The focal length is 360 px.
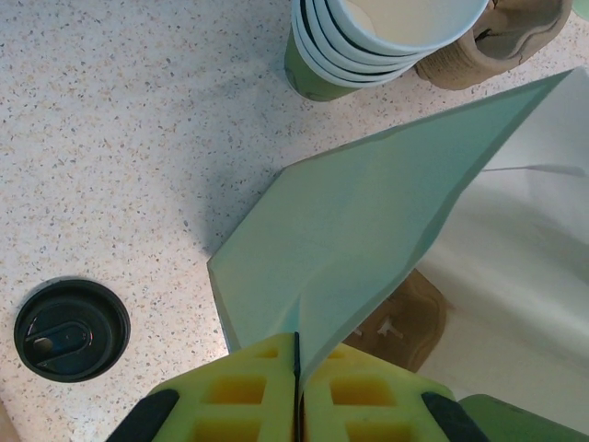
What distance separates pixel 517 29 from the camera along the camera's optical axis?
11.03 inches

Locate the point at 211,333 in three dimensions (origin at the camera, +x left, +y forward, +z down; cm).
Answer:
(7.8, 33.6, 10.6)

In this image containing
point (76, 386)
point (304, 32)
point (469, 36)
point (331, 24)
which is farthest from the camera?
point (76, 386)

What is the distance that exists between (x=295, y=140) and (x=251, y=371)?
0.285 meters

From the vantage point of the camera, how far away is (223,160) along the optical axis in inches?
12.72

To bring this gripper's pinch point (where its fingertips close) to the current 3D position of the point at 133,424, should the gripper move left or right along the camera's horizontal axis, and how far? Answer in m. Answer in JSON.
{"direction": "left", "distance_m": 0.025}

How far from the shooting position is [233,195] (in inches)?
12.91

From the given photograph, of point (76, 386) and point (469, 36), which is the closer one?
point (469, 36)

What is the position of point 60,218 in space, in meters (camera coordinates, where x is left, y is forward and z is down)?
(0.199, 0.301, -0.002)

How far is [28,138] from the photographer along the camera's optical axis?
291mm

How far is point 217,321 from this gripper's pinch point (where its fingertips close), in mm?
261

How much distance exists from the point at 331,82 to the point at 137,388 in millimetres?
312

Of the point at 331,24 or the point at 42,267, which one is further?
the point at 42,267

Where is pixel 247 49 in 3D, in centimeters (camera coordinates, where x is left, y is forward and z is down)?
(4.2, 31.8, -15.3)

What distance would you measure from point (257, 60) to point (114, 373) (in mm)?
311

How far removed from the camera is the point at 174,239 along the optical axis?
0.321m

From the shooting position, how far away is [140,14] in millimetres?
298

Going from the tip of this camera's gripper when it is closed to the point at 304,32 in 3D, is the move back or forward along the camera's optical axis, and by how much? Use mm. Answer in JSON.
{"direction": "forward", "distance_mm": 115}

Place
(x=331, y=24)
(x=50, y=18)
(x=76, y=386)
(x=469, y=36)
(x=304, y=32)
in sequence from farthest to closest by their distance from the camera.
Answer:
1. (x=76, y=386)
2. (x=50, y=18)
3. (x=469, y=36)
4. (x=304, y=32)
5. (x=331, y=24)

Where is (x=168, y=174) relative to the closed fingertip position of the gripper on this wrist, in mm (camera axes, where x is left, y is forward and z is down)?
(112, 222, -75)

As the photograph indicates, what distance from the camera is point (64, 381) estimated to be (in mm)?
303

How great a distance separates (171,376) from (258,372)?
307mm

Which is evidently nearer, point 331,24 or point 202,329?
point 331,24

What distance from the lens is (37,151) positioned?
29.3 cm

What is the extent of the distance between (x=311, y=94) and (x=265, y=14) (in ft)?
0.301

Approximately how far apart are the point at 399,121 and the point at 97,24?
0.923ft

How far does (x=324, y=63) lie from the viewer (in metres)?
0.215
